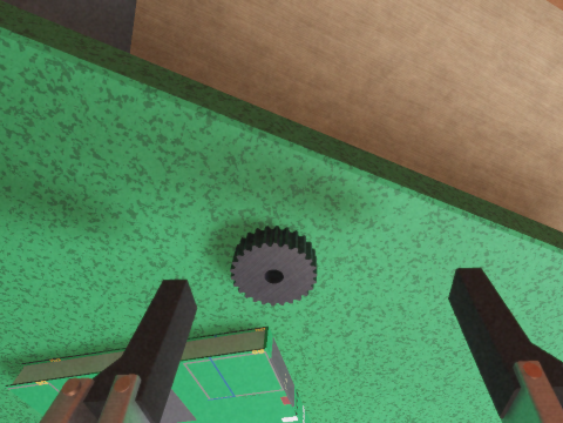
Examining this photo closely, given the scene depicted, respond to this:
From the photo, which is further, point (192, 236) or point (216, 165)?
point (192, 236)

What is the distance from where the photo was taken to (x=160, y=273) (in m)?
0.188

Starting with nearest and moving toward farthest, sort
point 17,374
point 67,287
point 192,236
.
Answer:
point 192,236 < point 67,287 < point 17,374

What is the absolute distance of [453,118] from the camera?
100.5cm

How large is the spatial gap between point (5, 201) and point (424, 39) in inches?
39.32

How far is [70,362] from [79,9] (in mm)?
695

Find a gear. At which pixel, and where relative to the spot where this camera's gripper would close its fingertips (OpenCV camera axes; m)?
(277, 256), offset (-0.018, -0.011, 0.021)

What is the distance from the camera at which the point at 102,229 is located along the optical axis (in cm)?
17.3

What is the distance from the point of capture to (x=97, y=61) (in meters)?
0.135

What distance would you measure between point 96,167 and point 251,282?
0.085m

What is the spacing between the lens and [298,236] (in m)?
0.168

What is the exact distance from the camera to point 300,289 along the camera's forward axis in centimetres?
17.1

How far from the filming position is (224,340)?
0.212 m

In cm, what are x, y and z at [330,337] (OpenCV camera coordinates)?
(3.1, 7.9, 21.3)

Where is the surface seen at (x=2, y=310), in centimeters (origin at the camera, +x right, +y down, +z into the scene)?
(-15.8, 5.7, 21.1)

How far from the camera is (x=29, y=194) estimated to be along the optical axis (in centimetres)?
16.4

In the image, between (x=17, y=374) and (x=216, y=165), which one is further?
(x=17, y=374)

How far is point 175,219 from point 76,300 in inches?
3.41
